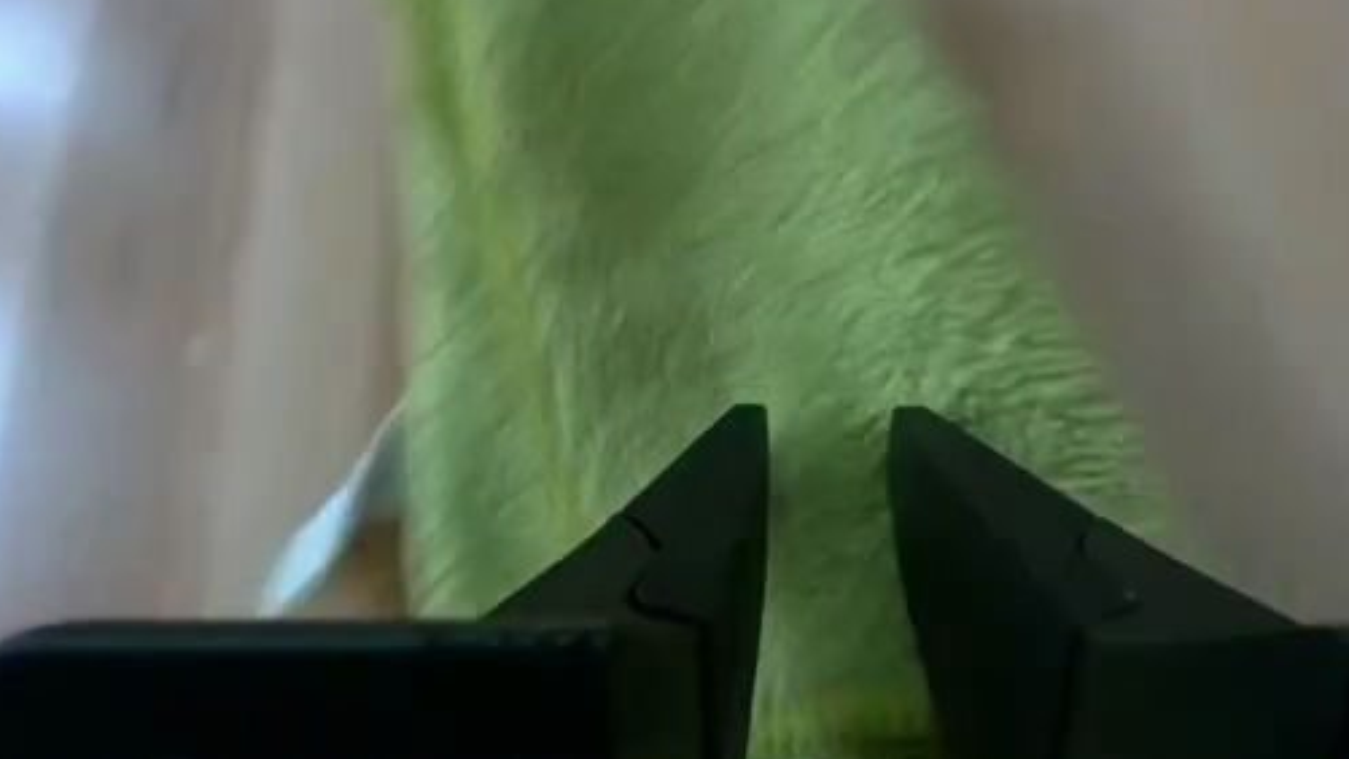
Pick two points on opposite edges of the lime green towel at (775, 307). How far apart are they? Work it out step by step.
Physical size ≈ 9.4 cm
Endpoints: (415, 323), (1053, 295)
Size in pixels = sqrt((1053 - 415)^2 + (323 - 295)^2) = 639 px
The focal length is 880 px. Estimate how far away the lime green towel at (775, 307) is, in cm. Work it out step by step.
Distance = focal length * physical size / size in pixels = 880 * 9.4 / 639 = 12.9 cm
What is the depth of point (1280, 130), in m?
0.150
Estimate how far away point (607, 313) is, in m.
0.126
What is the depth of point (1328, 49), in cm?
15.5
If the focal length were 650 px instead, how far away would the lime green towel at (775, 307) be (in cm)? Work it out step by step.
Distance = focal length * physical size / size in pixels = 650 * 9.4 / 639 = 9.6 cm
